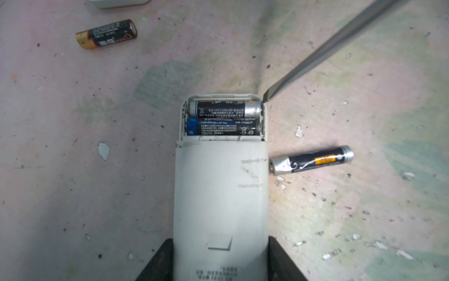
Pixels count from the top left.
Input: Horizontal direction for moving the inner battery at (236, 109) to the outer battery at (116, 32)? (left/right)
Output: Left.
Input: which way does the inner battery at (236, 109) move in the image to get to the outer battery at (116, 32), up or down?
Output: Up.
